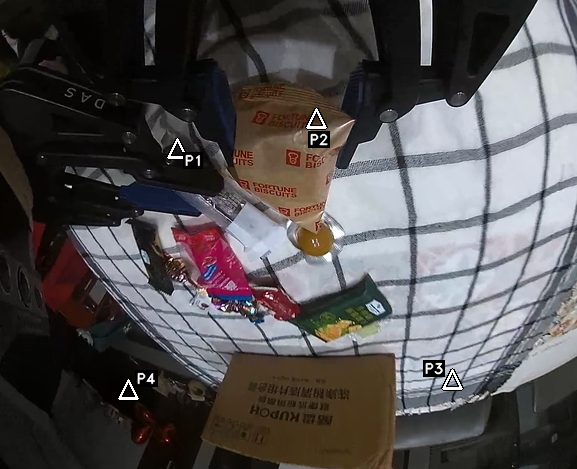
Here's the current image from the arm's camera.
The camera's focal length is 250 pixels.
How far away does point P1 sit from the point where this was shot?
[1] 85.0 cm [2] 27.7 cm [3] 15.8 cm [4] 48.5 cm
[3]

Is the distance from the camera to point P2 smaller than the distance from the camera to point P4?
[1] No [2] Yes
[2]

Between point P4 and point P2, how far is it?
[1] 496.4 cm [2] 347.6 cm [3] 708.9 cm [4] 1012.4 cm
[2]

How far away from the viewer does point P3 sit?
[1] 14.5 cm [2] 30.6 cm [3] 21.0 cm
[2]

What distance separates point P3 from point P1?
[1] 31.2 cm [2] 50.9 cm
[2]

